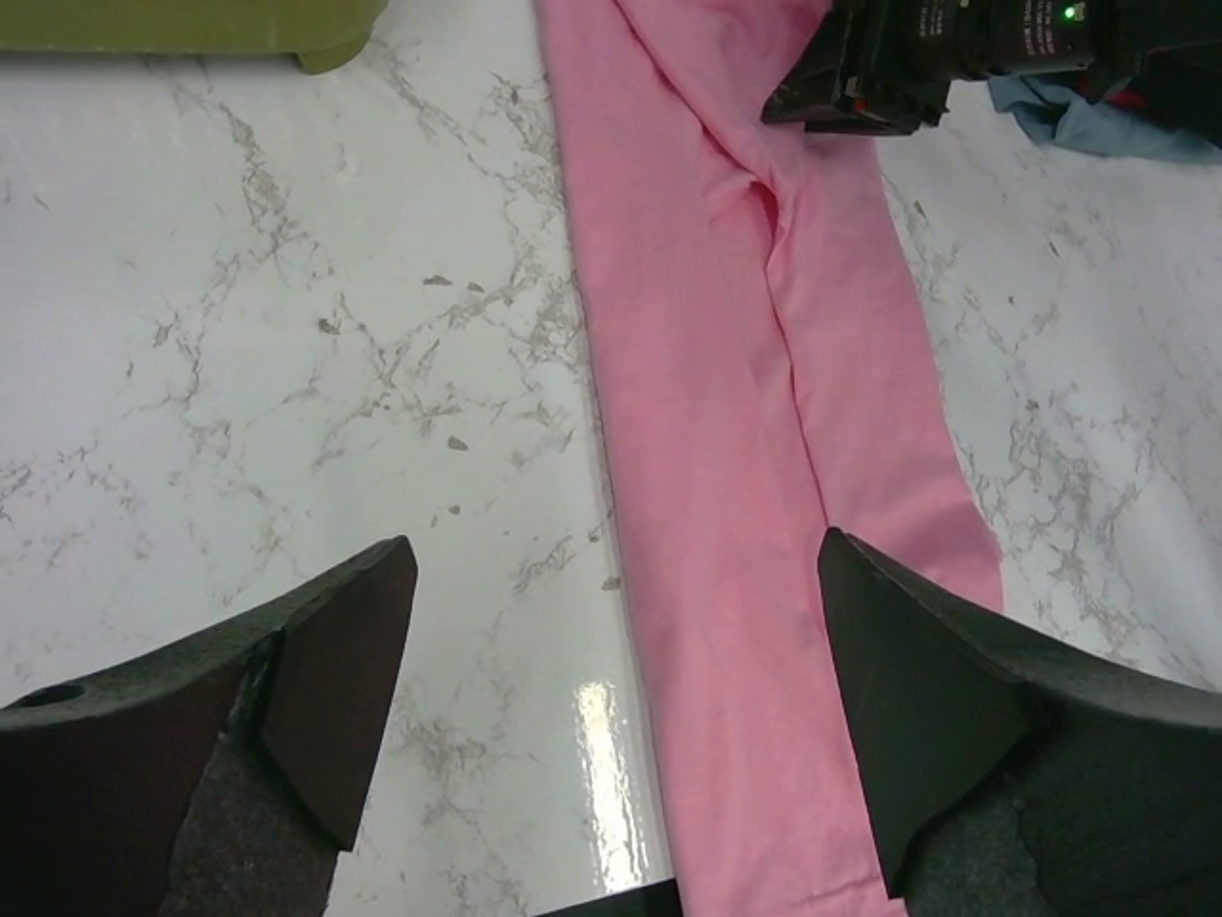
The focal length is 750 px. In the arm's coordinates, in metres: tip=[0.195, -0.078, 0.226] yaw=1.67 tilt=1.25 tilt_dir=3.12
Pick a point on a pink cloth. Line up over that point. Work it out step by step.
Pink cloth: pixel (766, 377)
Where the gripper would land: (463, 659)
Offset right in the picture ≈ 0.167 m
Offset up in the picture ≈ 0.166 m
Picture right, in the arm's axes = (cos(yaw), sin(yaw)) = (cos(1.67), sin(1.67)) = (-0.099, 0.995)
Picture up, in the arm's axes = (-sin(yaw), cos(yaw)) = (-0.995, -0.099)
Move = offset right × picture right + offset up × picture up = 0.167 × (-0.099, 0.995) + 0.166 × (-0.995, -0.099) = (-0.182, 0.150) m
Target = tip + move = (0.195, -0.078) + (-0.182, 0.150) = (0.013, 0.072) m
Distance to move = √((-0.182)² + 0.150²) = 0.236 m
Lined up already (within 0.02 m)? 0.236 ≥ 0.02, so no
